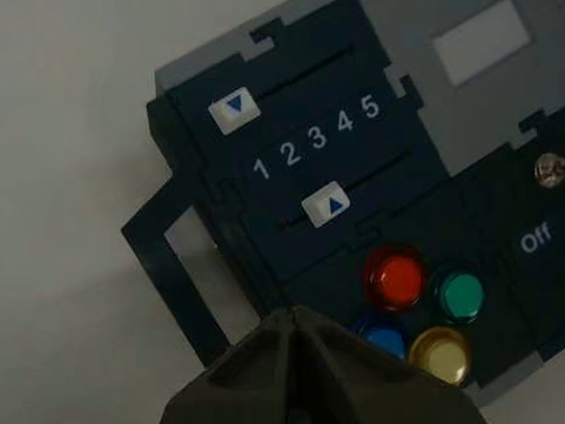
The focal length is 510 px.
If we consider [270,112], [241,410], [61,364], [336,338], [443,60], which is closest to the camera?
[241,410]

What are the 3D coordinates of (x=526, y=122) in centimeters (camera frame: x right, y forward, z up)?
(12.2, 26.3, 4.5)

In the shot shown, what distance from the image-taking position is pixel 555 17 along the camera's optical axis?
0.877 ft

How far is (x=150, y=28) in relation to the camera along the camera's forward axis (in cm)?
30.0

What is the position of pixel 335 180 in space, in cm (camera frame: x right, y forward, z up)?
(2.4, 23.8, 1.4)

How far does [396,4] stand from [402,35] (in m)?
0.015

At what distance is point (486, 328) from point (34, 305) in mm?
246

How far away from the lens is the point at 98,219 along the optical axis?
0.293 metres

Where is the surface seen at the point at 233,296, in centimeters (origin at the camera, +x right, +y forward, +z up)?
(-2.6, 26.5, -4.5)

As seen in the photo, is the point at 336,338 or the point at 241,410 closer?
the point at 241,410

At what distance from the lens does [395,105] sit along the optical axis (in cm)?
24.6

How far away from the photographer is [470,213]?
25.4 centimetres

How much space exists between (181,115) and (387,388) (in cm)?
16.6

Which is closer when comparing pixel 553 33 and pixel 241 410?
pixel 241 410

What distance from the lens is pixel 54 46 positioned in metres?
0.288

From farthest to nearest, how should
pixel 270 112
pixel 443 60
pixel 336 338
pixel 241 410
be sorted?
pixel 443 60 > pixel 270 112 > pixel 336 338 > pixel 241 410

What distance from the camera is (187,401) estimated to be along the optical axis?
3.20 inches

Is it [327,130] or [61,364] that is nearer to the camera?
[327,130]

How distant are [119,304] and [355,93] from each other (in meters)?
0.179

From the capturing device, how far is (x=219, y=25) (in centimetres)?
30.9

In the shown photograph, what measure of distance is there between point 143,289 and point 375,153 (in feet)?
0.511

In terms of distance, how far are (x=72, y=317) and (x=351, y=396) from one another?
0.247m

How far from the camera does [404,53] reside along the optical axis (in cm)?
24.8
